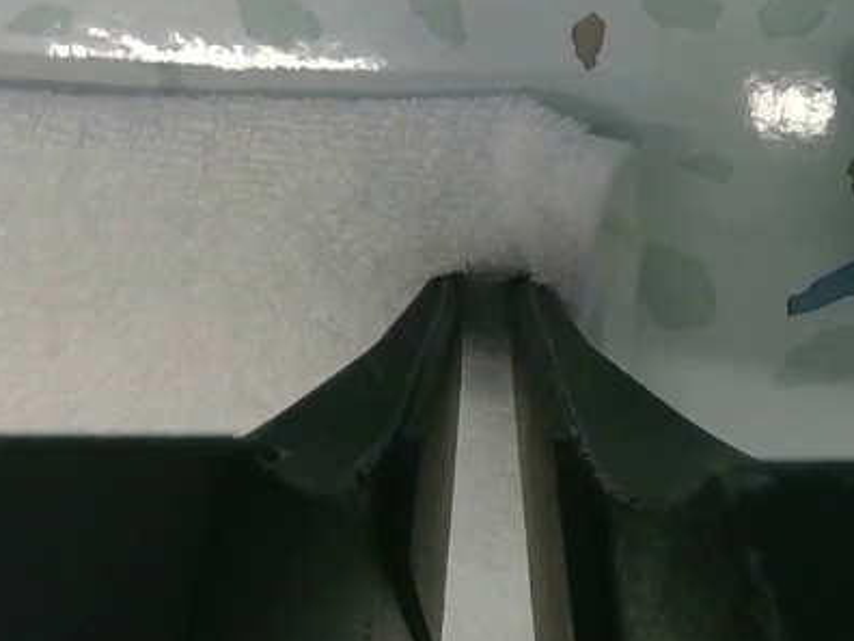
Prompt: Could you work out how far sideways the hand has to go to line up with the white towel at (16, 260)? (Unit: cm)
Response: left by 9.1

Prompt: how far do the fingers have to go forward to get to the white towel
(Unit: cm)
Response: 1.3

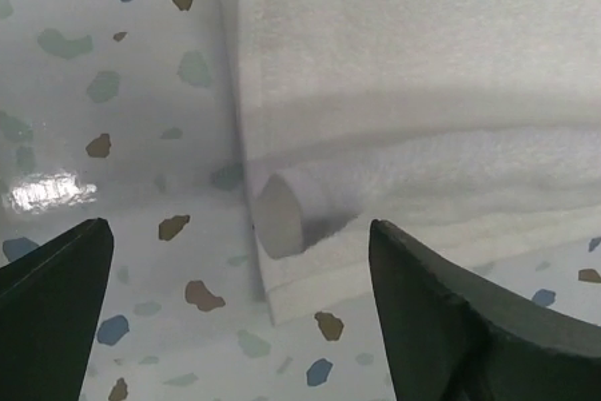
Prompt: Could you work out how far sideways the hand has to go to line up with the white towel at (432, 4)? (Unit: cm)
Response: right by 7.5

Prompt: how far do the fingers have to go forward to get to the white towel at (432, 4)
(Unit: cm)
Response: 9.8

